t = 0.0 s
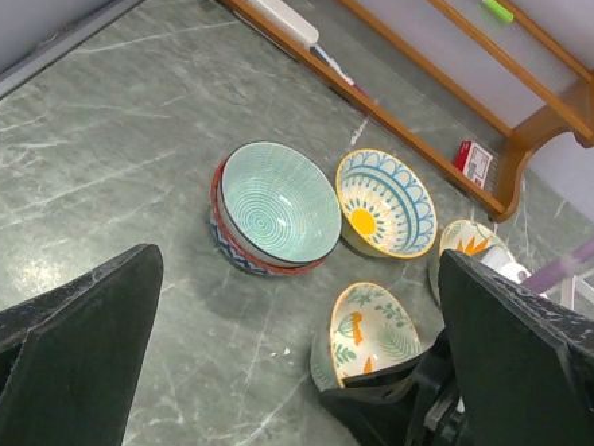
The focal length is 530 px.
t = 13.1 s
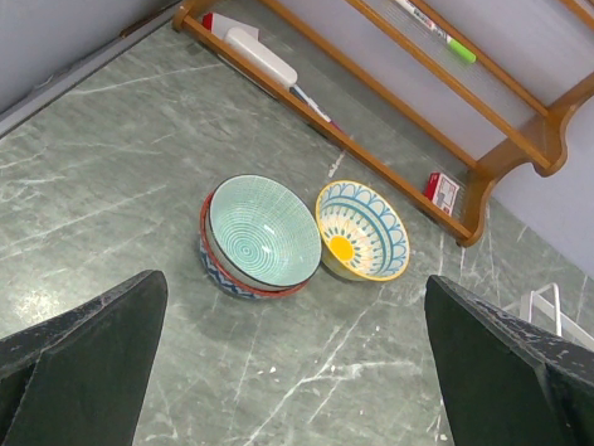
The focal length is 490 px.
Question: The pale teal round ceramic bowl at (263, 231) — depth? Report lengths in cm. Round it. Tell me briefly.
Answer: Approximately 46 cm.

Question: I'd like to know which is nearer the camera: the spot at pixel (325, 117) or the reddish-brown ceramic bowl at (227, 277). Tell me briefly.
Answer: The reddish-brown ceramic bowl at (227, 277) is the nearer one.

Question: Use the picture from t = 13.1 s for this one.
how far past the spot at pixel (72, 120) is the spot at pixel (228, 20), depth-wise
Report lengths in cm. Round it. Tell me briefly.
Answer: Something like 17 cm.

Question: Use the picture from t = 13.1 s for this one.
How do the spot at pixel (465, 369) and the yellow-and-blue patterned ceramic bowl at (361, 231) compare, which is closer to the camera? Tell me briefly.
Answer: the spot at pixel (465, 369)

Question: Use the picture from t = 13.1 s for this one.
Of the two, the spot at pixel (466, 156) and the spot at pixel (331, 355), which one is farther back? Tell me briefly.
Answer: It would be the spot at pixel (466, 156).

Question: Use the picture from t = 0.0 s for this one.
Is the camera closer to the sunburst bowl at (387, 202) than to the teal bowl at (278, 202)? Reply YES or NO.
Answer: NO

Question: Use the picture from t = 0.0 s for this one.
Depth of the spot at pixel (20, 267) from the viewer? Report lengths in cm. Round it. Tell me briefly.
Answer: I'd estimate 37 cm.

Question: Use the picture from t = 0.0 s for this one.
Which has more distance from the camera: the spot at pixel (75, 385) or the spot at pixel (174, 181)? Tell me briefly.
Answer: the spot at pixel (174, 181)

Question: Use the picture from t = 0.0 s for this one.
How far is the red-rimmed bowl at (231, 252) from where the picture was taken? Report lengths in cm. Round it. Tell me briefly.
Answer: Approximately 42 cm.

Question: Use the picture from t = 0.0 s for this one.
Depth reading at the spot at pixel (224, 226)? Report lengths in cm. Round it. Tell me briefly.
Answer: Looks like 41 cm.

